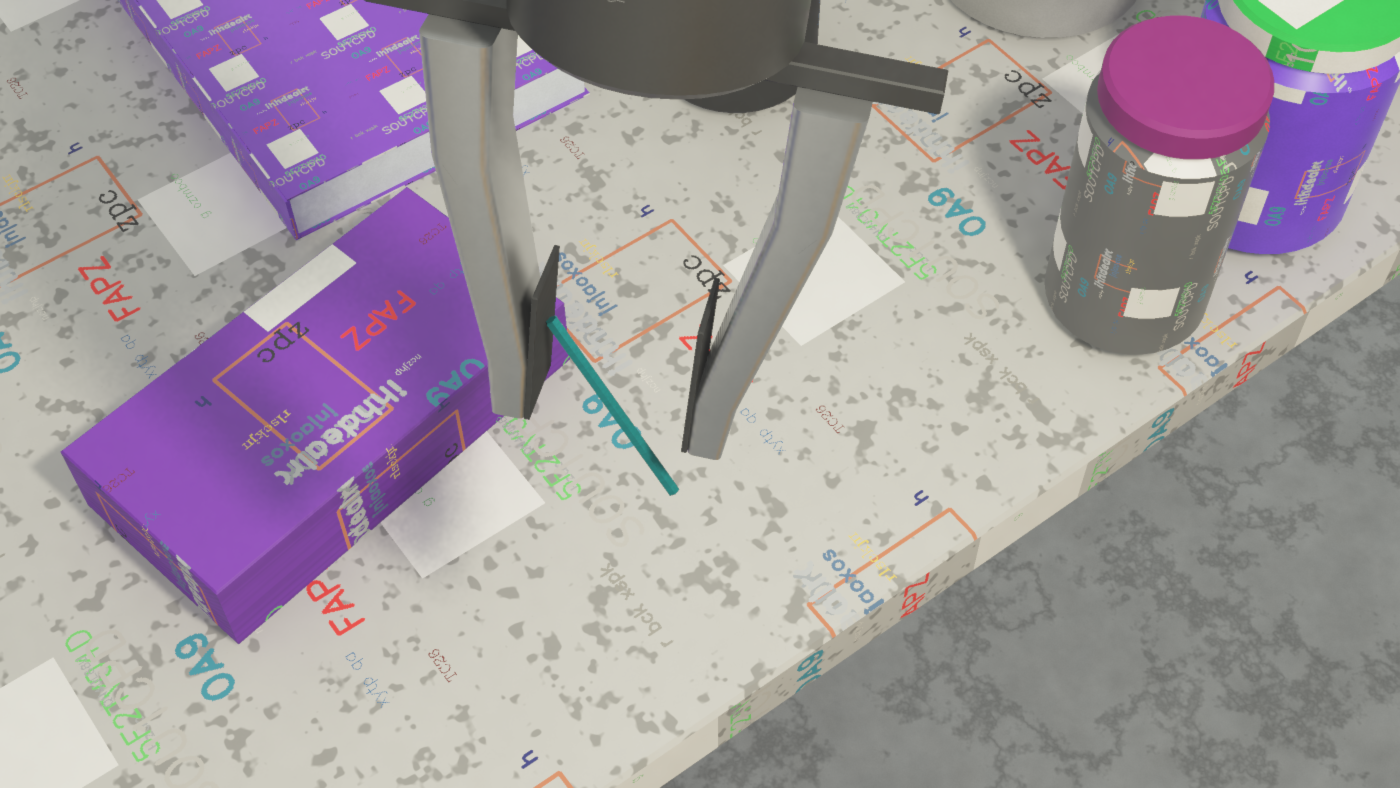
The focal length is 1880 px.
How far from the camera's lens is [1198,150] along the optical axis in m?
0.659

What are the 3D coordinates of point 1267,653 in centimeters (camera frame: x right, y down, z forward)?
(49.1, 22.5, 162.3)

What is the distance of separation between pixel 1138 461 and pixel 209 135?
1.112 m

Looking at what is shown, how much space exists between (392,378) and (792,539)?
0.163 m

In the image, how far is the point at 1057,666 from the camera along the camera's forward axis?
1616mm

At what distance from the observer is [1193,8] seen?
0.876 metres

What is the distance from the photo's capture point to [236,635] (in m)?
0.682

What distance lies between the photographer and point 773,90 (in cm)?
82.7

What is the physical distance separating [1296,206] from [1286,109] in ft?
0.186

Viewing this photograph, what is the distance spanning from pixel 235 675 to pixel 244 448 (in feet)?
0.271

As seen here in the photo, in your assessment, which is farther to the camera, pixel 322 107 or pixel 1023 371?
pixel 322 107

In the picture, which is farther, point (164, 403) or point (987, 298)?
point (987, 298)

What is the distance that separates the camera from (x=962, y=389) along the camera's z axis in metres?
0.752

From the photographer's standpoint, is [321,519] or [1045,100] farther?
[1045,100]

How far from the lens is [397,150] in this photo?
79.9 centimetres

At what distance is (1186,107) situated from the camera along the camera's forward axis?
0.660m

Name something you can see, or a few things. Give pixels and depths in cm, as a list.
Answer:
- jar [1157,182]: 67.2 cm
- box [300,419]: 69.8 cm

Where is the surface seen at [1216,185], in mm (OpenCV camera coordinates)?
(185, -75, 673)
